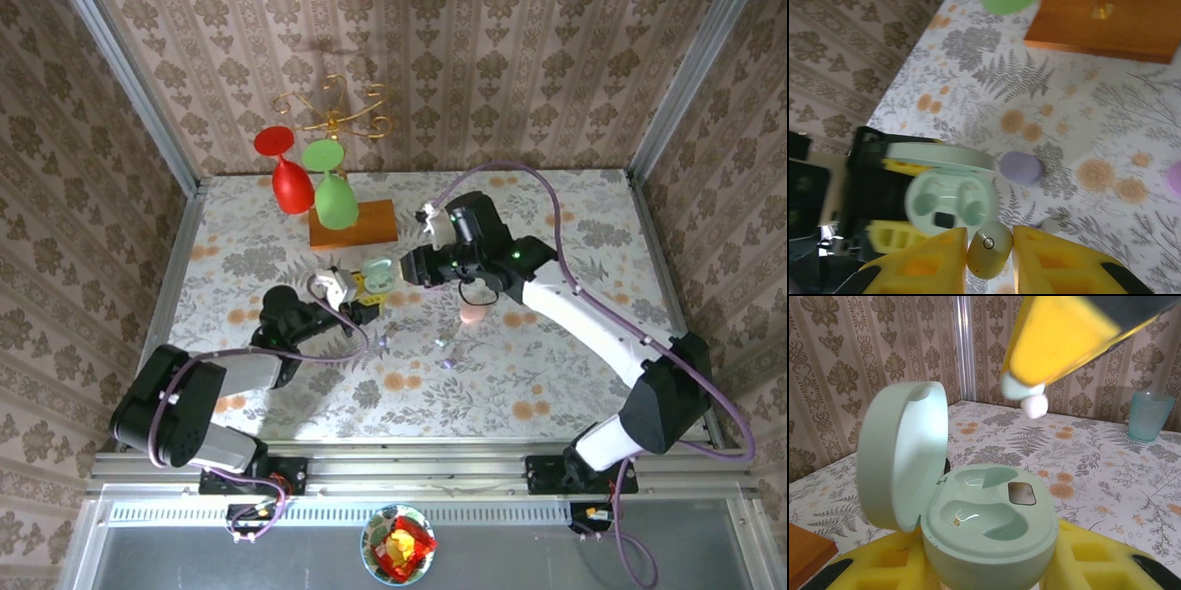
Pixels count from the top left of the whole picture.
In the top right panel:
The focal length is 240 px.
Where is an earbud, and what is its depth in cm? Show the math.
Position in the image: (987, 252)
Opposite edges: (978, 276), (1001, 222)
Apparent size = sqrt((1001 - 978)^2 + (276 - 222)^2) = 59 px
Physical size: about 2.1 cm
Depth = focal length * physical size / apparent size = 240 * 2.1 / 59 = 8.5 cm
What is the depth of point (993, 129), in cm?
39.3
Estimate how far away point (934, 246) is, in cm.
7.3
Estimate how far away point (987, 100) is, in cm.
41.8
